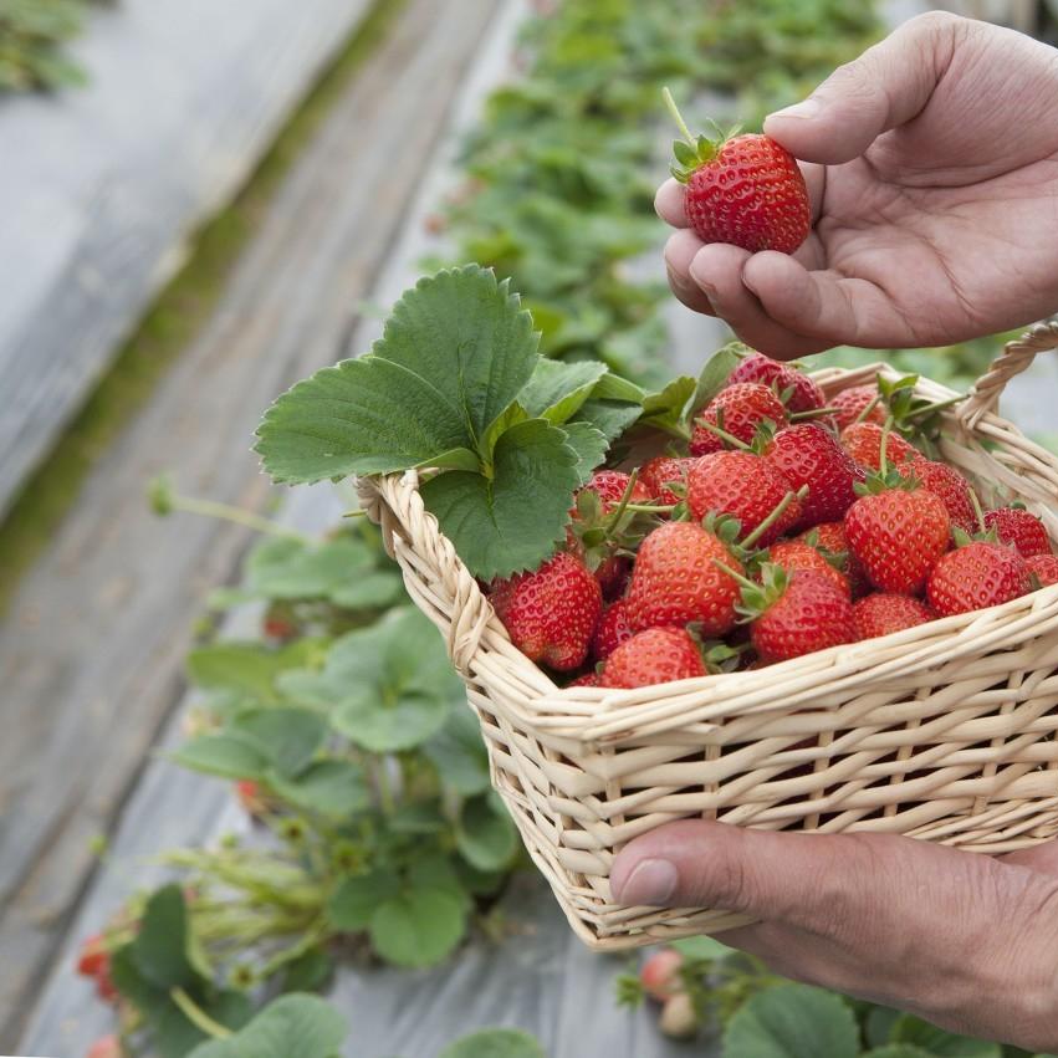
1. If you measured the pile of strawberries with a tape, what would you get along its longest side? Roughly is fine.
Approximately 14cm
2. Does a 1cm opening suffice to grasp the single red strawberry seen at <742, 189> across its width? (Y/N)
N
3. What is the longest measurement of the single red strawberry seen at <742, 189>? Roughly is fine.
Approximately 6cm
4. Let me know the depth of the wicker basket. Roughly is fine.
Approximately 48cm
